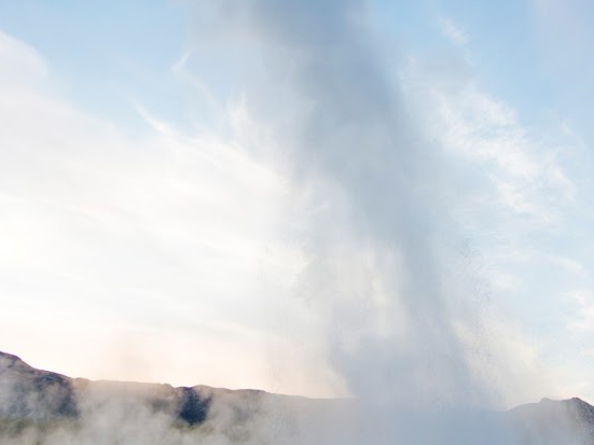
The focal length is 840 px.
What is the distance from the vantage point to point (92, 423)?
52167 millimetres

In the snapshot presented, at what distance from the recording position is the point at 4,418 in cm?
5807

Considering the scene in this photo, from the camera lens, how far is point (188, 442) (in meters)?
47.9

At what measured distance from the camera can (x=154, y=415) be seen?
173ft

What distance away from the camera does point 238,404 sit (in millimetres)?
53468

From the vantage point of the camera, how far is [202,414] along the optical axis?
2318 inches

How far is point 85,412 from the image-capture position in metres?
53.8

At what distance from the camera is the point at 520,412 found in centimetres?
4262
